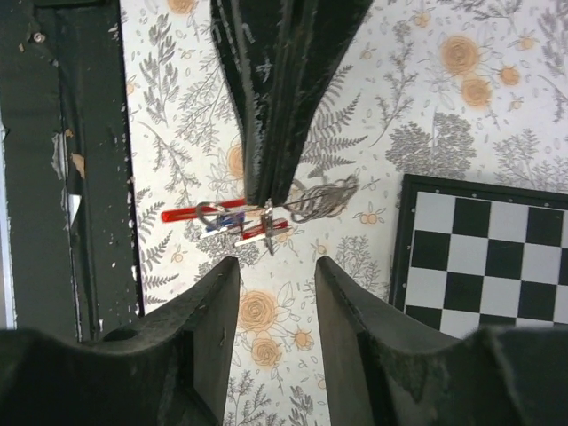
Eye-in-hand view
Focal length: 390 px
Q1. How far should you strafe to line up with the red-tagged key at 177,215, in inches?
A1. Just about 3.9 in to the left.

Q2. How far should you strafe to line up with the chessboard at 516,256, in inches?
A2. Just about 8.9 in to the right.

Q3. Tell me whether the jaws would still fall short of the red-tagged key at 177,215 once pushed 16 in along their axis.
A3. Nope.

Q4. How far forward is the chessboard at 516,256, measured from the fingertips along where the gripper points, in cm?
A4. About 12.0 cm along the axis.

